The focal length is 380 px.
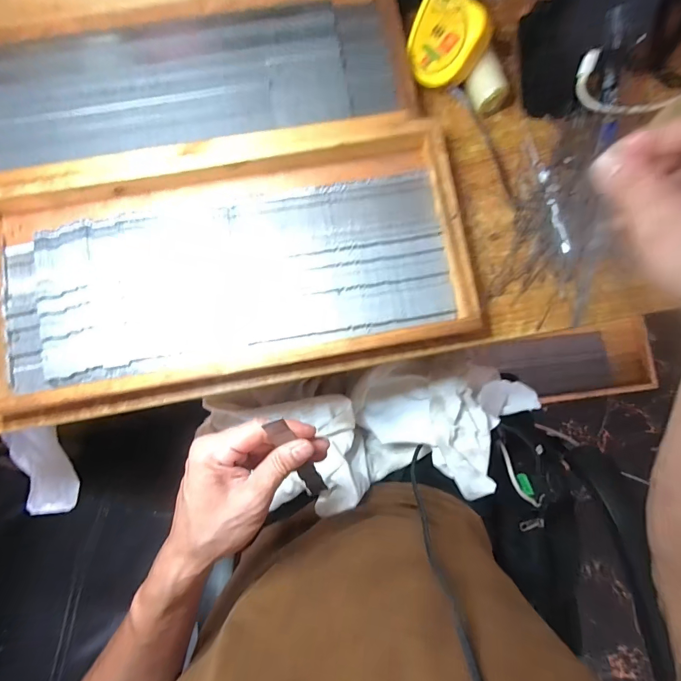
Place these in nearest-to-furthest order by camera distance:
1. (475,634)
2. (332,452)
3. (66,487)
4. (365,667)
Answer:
(365,667) → (475,634) → (332,452) → (66,487)

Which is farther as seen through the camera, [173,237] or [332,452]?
[332,452]

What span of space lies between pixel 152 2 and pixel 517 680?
2.077ft

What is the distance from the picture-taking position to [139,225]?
0.362m

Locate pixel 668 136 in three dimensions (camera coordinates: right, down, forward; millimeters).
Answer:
(188, -117, 223)

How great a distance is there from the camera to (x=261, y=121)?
366 millimetres

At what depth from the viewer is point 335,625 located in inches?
10.35

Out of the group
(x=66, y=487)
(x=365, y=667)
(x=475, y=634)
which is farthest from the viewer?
(x=66, y=487)

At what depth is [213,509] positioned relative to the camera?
28.0 cm

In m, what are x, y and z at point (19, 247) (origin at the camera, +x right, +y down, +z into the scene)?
(-0.308, -0.089, 0.365)

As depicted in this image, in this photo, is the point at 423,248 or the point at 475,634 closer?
the point at 475,634

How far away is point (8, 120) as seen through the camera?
36.3cm

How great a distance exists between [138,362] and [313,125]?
0.269 metres

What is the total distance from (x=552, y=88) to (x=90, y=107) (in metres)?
0.448

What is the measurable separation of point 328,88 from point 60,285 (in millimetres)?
316

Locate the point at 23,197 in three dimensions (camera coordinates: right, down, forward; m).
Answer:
(-0.286, -0.128, 0.343)

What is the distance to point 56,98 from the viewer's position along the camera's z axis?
0.373 meters

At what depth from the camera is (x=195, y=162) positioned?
1.163 feet

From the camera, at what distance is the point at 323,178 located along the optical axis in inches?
14.51

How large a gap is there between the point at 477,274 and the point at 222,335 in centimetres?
25.0

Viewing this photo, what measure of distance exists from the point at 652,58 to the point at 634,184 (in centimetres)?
29.7

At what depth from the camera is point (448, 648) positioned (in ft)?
0.778

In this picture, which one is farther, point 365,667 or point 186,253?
point 186,253
